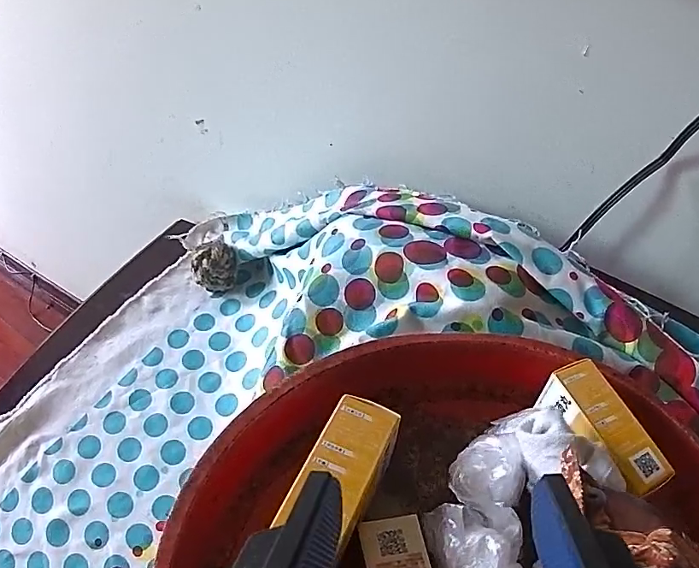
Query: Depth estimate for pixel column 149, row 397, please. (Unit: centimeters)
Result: 46.9cm
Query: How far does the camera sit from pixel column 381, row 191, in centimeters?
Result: 45.0cm
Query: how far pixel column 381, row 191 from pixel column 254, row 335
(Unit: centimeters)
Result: 19.5cm
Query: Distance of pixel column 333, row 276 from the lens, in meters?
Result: 0.389m
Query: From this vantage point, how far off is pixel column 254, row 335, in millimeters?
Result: 524mm
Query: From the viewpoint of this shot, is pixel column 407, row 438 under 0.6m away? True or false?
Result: true
